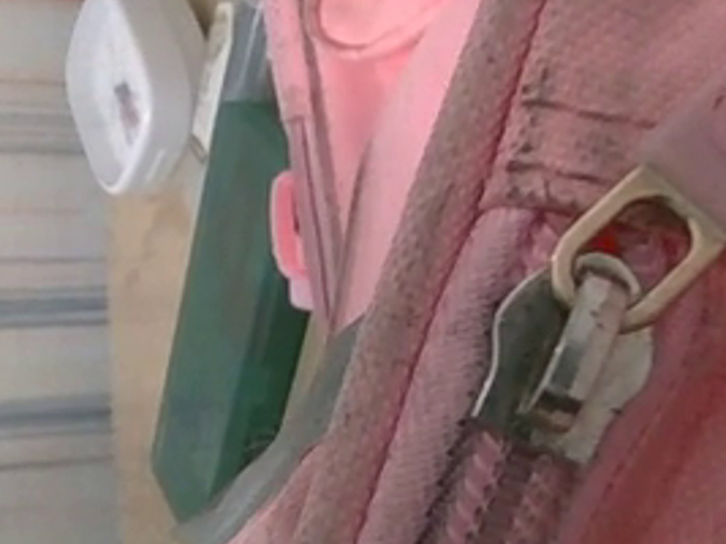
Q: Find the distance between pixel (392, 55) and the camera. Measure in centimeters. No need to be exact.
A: Approximately 27 cm
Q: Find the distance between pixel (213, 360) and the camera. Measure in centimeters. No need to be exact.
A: Approximately 46 cm
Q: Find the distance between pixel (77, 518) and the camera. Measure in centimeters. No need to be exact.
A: Approximately 71 cm
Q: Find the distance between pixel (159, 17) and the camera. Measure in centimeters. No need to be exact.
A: Approximately 50 cm
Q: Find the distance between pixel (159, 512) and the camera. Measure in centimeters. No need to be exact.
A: Approximately 60 cm
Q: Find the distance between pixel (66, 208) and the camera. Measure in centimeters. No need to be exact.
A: Approximately 71 cm
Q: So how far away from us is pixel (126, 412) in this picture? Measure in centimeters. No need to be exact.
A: Approximately 64 cm
